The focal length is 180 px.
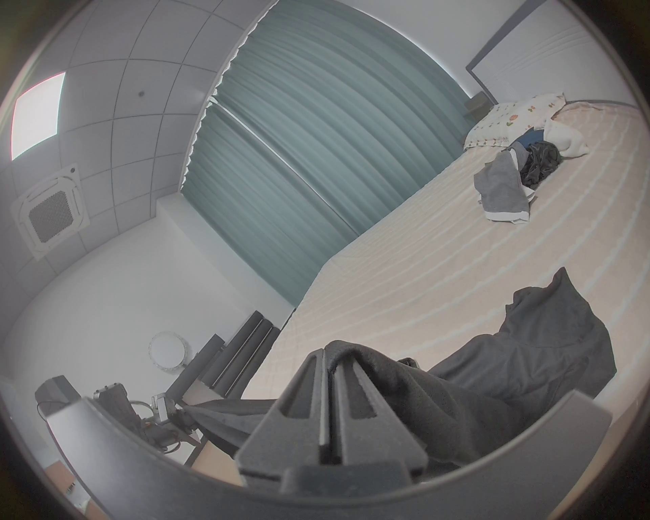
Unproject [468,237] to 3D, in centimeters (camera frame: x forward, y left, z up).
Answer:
(41.7, -41.7, 6.4)

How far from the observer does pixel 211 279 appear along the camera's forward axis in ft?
7.719

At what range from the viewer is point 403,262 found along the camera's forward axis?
0.622 meters

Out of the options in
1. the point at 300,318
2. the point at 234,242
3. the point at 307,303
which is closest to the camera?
the point at 300,318

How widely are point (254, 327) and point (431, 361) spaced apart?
2436mm

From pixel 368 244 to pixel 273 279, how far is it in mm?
1919

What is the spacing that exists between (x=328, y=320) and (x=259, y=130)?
1.989m

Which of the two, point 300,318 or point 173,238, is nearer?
point 300,318

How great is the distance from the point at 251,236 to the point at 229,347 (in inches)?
59.73

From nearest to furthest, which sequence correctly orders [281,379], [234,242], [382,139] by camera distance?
[281,379] → [382,139] → [234,242]

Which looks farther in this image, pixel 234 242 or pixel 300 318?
pixel 234 242

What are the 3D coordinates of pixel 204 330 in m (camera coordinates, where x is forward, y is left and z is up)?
(2.029, 1.648, -0.973)

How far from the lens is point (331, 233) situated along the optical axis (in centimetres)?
196.4

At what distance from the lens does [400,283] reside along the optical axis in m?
0.539

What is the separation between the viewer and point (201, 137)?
178.4cm

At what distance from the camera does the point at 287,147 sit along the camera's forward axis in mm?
1602

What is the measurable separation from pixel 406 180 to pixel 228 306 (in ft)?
9.211

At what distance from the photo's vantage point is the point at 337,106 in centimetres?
127.0

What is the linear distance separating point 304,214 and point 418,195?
1.231m

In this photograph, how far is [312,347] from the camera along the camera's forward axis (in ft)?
2.107

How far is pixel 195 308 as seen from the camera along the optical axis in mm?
2088

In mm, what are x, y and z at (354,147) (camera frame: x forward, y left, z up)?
(1432, -277, 1036)

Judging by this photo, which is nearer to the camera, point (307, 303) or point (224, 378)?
point (307, 303)
